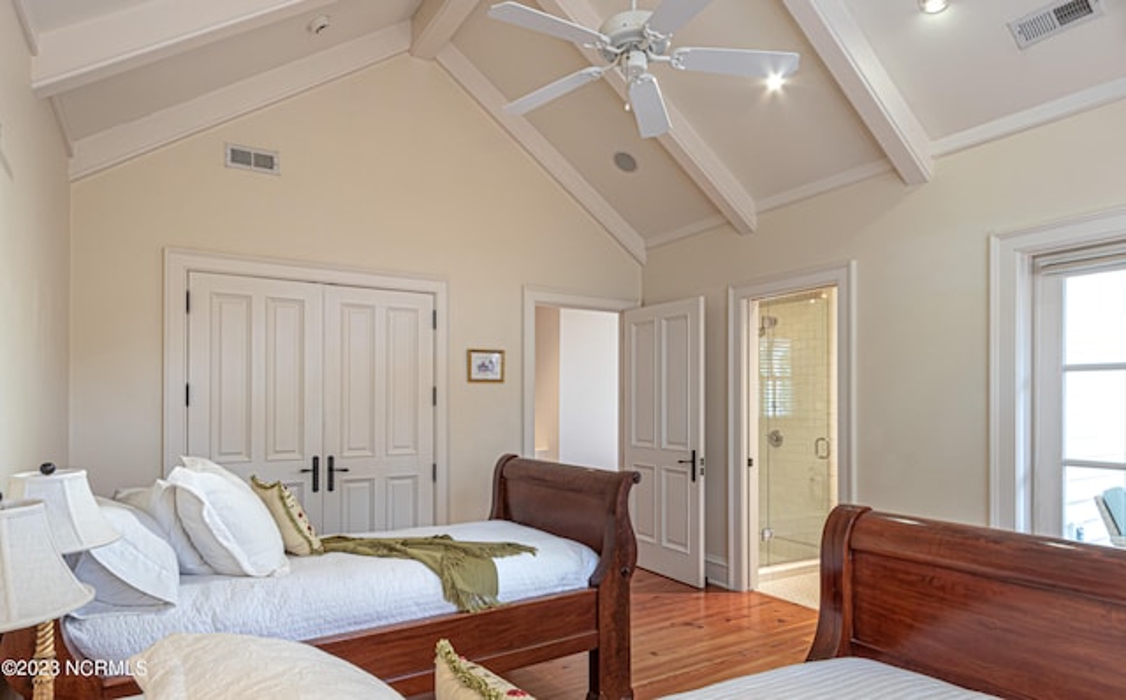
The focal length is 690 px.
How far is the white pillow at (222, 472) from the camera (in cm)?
267.0
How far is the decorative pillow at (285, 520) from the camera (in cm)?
277.1
